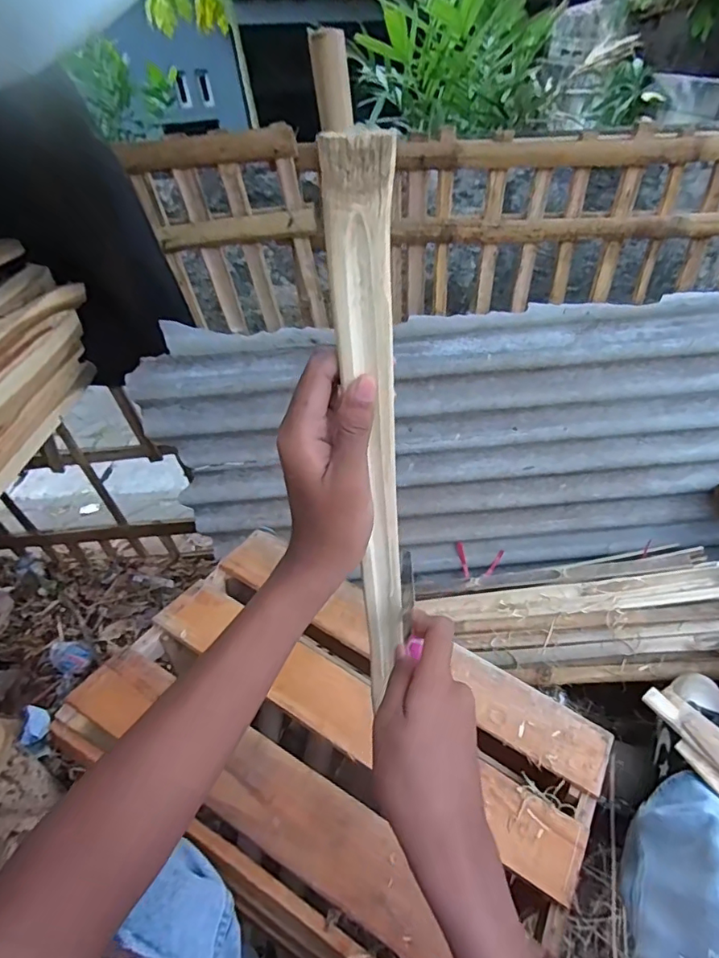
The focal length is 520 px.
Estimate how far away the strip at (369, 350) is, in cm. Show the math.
Edges: (359, 125), (377, 708)
Physical span ≈ 36.3 cm
Span in the image = √((377 − 359)² + (708 − 125)²) = 583 px
Depth = focal length × physical span / span in the image = 520 × 36.3 / 583 = 32.4 cm
